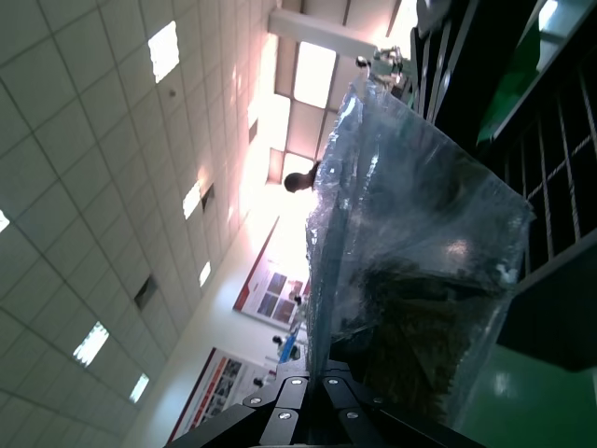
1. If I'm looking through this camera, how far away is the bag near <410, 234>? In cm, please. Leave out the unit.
19
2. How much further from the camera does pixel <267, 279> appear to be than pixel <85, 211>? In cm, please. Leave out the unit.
395
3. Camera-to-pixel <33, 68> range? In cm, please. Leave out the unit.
216
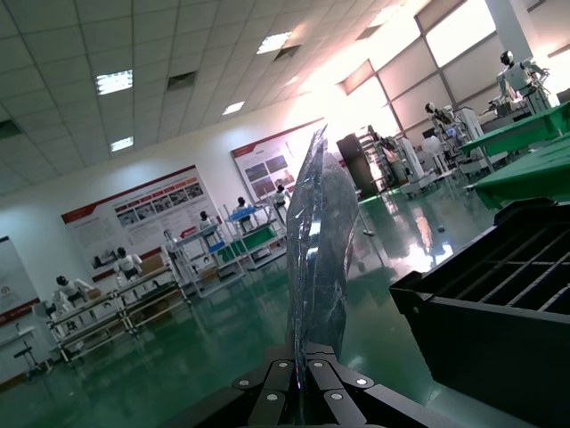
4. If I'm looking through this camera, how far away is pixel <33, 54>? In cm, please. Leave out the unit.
394
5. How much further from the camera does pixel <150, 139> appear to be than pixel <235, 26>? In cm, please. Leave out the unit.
270
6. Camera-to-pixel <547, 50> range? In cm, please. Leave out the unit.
616
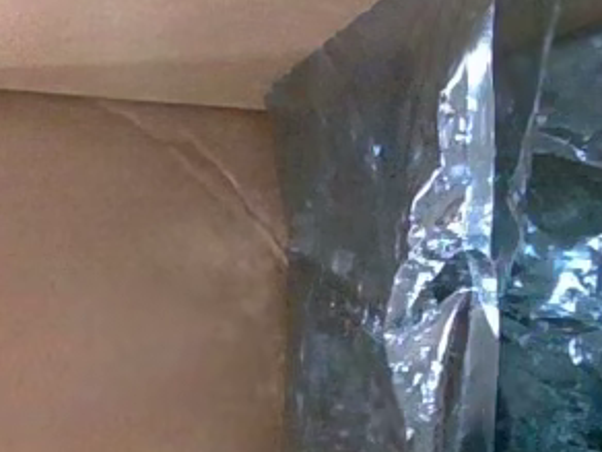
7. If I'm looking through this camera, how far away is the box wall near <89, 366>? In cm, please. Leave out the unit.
24
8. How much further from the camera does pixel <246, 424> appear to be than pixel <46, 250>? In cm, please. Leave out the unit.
4
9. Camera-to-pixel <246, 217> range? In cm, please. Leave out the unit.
28
